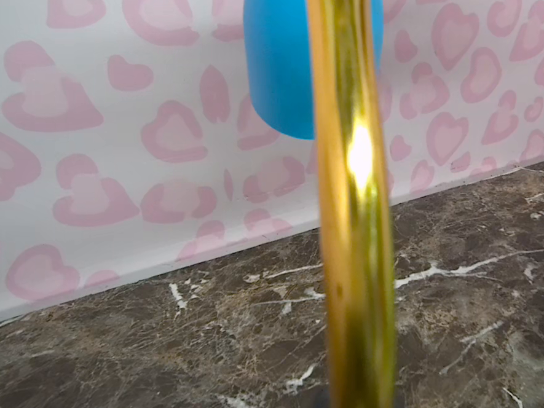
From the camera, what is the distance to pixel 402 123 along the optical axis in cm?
51.3

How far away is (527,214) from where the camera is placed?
462mm

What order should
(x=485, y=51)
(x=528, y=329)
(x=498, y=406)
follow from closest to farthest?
(x=498, y=406)
(x=528, y=329)
(x=485, y=51)

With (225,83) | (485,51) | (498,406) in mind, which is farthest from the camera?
(485,51)

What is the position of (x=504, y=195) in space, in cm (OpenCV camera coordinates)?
(30.9, -0.9, 50.1)

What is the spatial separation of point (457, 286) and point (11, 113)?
16.80 inches

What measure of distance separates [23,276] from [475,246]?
0.46m

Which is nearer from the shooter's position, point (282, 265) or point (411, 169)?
point (282, 265)

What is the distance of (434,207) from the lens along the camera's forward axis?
1.635ft

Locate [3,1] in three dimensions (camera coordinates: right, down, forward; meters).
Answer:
(-0.204, -0.151, 0.364)

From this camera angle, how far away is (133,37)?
1.304 ft

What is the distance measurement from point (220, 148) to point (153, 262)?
139 millimetres

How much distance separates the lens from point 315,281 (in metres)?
0.42

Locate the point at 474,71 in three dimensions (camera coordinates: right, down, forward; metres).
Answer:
(0.275, -0.168, 0.510)

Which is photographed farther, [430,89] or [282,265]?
[430,89]

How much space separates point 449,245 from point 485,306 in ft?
0.29

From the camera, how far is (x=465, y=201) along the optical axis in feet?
1.64

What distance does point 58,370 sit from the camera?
14.94 inches

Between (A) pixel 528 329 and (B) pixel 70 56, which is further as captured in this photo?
(B) pixel 70 56

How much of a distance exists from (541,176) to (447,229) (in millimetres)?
206

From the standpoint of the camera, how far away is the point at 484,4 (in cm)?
47.1

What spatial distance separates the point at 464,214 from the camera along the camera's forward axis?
47.8cm

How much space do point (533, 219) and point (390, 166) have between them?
7.50 inches
